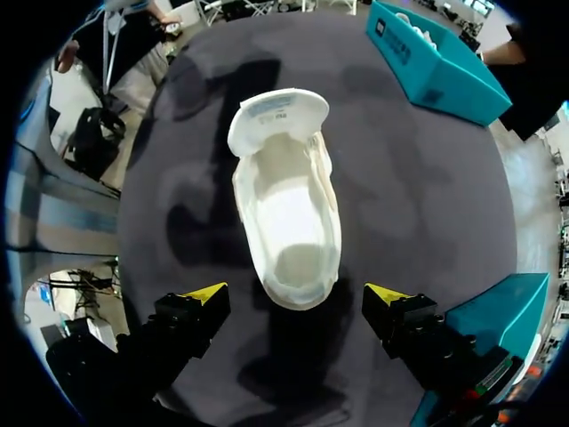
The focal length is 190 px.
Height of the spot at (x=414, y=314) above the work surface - 183 mm.
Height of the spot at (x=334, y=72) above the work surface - 0 mm.
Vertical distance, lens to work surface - 252 mm.
